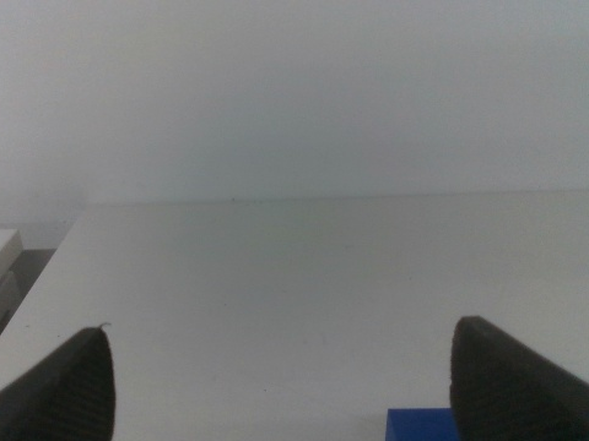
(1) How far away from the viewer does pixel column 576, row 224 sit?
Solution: 58.2 cm
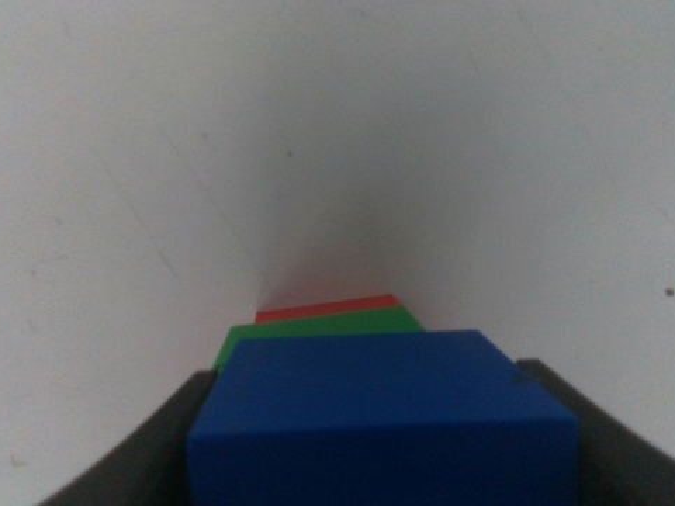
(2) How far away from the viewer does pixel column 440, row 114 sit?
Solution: 22.5 cm
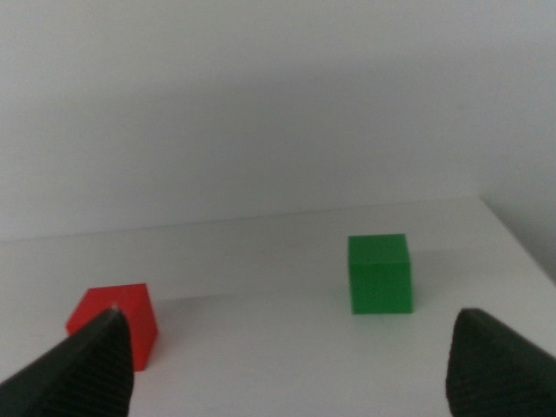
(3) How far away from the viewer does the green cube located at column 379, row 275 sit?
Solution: 42.9 cm
